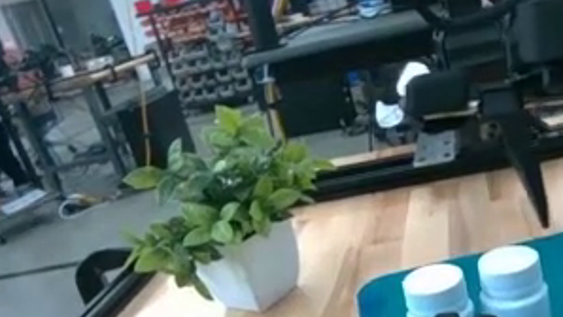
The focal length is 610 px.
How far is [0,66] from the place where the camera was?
359.4cm

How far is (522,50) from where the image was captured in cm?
33.3

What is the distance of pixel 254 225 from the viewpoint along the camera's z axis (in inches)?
17.36

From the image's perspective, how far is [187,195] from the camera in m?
0.460

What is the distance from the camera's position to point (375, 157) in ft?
2.451

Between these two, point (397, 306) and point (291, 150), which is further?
point (291, 150)

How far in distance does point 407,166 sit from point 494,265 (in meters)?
0.355

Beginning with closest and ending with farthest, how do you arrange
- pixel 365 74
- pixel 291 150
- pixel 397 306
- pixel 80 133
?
pixel 397 306 → pixel 291 150 → pixel 365 74 → pixel 80 133

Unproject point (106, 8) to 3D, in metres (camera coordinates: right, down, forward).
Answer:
(-1.021, -0.895, 4.161)

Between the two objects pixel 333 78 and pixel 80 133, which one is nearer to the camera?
pixel 333 78

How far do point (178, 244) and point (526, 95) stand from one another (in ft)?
0.850

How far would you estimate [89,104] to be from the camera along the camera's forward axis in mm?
3712

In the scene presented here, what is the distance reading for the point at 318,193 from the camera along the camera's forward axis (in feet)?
2.227

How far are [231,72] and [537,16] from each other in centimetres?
337.9

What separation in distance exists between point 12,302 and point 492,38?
267.9cm

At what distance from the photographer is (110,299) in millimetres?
559

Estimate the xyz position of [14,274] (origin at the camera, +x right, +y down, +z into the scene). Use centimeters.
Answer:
(-116.8, 53.2, 298.8)

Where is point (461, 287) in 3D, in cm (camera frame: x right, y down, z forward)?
(9.4, 6.7, 30.7)

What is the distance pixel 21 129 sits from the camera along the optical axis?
372.9cm

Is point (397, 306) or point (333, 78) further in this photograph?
point (333, 78)

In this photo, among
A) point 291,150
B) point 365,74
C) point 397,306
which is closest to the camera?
point 397,306

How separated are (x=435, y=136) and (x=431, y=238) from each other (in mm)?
212

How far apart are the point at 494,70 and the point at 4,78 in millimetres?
3582
